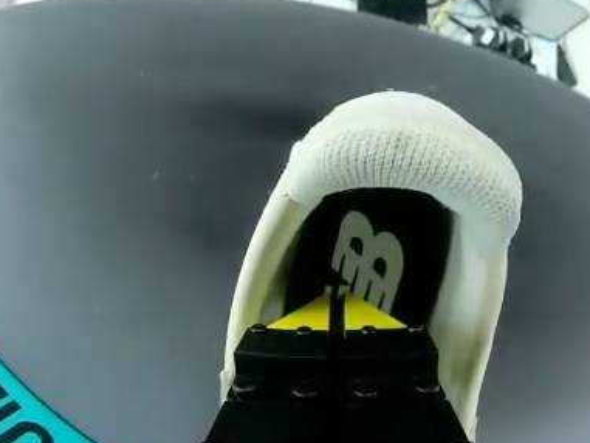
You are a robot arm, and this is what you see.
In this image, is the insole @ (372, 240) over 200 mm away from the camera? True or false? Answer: false
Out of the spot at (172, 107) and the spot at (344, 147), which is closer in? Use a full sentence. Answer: Looking at the spot at (172, 107) and the spot at (344, 147), the camera sits closer to the spot at (344, 147).
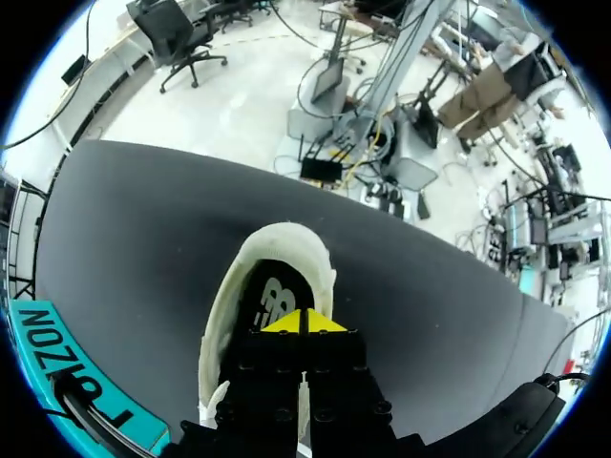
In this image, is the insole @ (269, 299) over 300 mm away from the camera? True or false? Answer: false
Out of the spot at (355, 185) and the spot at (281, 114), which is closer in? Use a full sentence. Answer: Looking at the spot at (355, 185) and the spot at (281, 114), the camera sits closer to the spot at (355, 185).
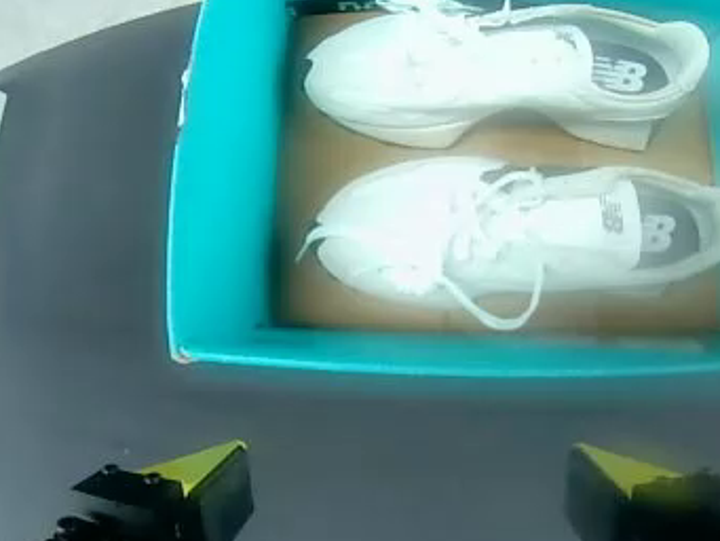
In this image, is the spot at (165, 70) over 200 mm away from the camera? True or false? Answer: true
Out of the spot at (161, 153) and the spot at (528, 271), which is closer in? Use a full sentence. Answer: Looking at the spot at (161, 153) and the spot at (528, 271), the camera sits closer to the spot at (528, 271).
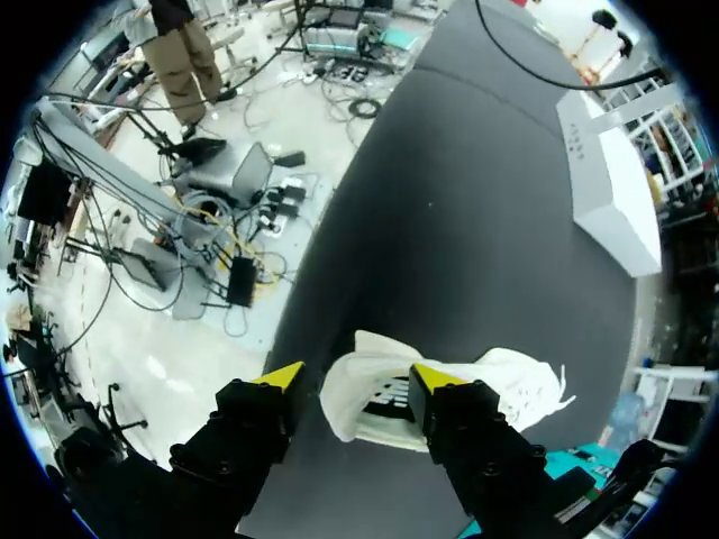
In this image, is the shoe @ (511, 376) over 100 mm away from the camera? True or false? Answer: true
